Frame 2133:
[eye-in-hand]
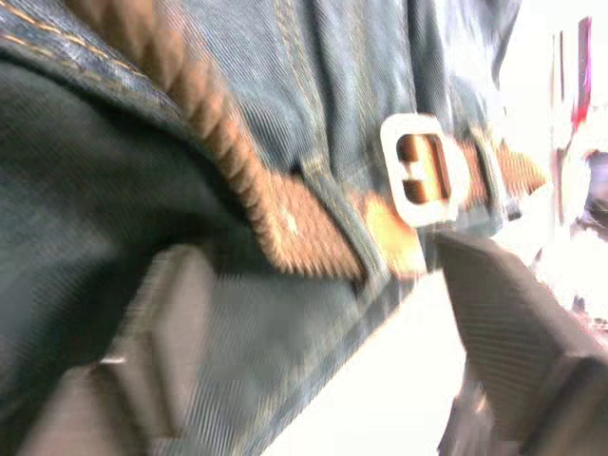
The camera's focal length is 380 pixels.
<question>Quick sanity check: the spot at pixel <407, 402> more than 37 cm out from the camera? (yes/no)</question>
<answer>no</answer>
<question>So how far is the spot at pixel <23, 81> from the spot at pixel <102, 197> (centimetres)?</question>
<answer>2.6 cm</answer>
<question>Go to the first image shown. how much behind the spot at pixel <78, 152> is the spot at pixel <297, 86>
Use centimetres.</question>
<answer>5.0 cm</answer>
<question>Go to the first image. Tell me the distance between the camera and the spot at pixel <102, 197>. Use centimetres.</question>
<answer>8.4 cm</answer>
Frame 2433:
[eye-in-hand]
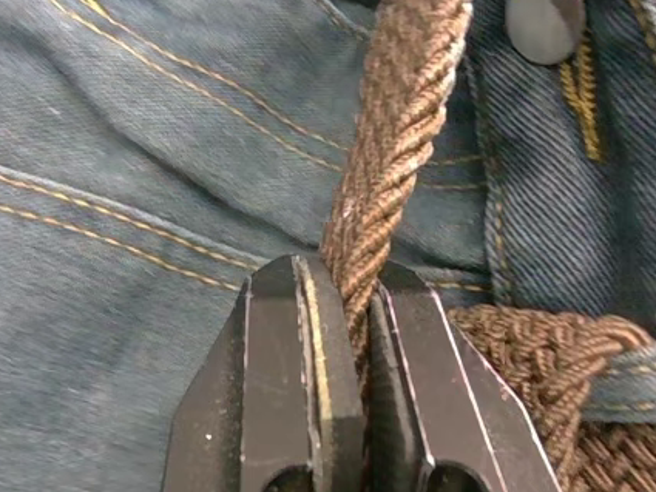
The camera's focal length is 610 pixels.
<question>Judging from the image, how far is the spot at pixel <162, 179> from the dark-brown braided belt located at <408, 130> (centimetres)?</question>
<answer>6.7 cm</answer>
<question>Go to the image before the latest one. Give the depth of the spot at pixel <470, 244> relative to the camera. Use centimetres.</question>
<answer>8.6 cm</answer>
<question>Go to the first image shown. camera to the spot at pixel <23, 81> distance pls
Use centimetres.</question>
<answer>7.0 cm</answer>
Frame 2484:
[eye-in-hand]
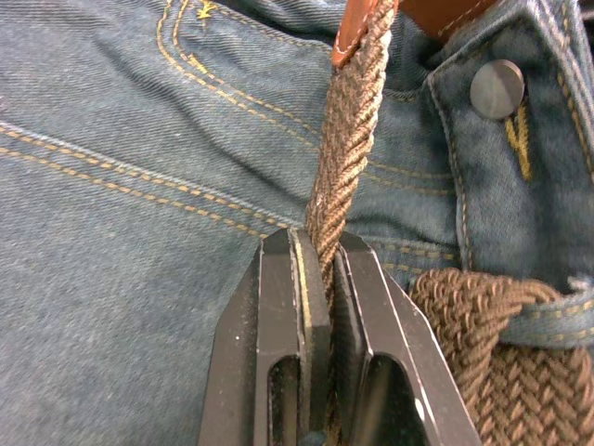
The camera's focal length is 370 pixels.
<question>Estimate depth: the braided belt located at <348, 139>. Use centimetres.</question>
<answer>7.3 cm</answer>
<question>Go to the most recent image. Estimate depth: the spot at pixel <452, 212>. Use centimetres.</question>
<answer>12.0 cm</answer>
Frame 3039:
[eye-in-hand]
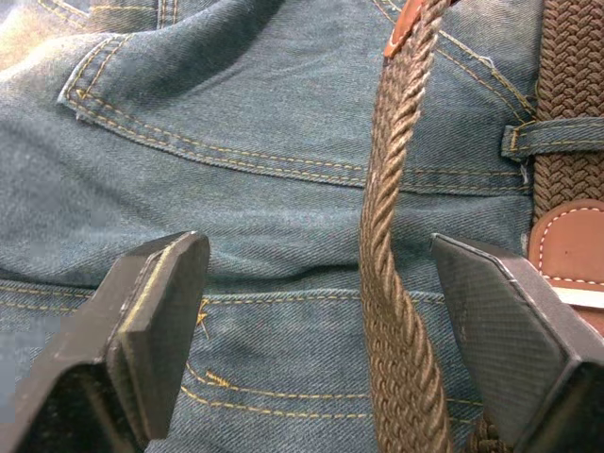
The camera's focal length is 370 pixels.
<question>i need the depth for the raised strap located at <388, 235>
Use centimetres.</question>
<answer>8.7 cm</answer>
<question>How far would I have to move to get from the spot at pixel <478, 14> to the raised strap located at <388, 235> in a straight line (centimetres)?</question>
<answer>14.9 cm</answer>
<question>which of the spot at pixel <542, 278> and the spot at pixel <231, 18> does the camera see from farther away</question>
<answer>the spot at pixel <231, 18></answer>
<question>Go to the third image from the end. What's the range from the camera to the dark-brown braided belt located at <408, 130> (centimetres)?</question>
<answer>7.6 cm</answer>
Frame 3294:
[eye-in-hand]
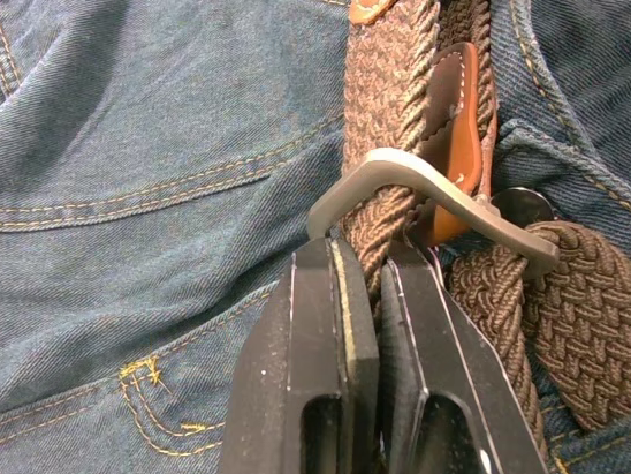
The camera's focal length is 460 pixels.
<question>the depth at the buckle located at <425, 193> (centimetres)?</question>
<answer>7.8 cm</answer>
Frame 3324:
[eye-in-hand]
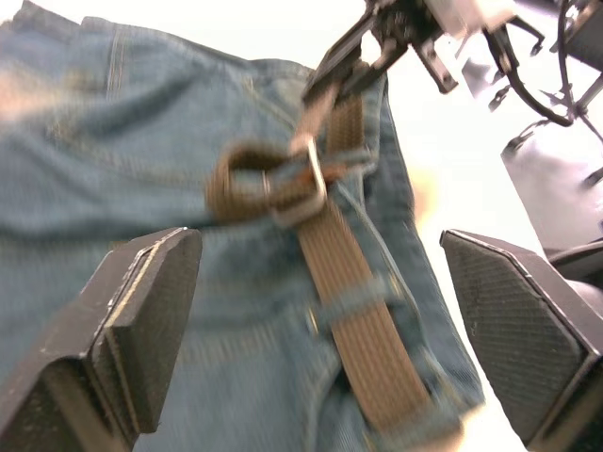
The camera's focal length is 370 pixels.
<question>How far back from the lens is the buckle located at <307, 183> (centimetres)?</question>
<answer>22.1 cm</answer>
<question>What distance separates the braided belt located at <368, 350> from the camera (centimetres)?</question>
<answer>19.3 cm</answer>
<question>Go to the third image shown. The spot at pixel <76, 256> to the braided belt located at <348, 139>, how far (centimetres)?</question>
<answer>8.9 cm</answer>
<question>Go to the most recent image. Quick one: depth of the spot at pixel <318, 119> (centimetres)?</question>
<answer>25.7 cm</answer>
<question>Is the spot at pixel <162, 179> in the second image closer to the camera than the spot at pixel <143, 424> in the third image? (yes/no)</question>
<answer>no</answer>
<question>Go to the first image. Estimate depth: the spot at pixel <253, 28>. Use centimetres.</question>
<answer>11.5 cm</answer>
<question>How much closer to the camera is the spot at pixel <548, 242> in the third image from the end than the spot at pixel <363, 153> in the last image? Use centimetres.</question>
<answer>15.9 cm</answer>
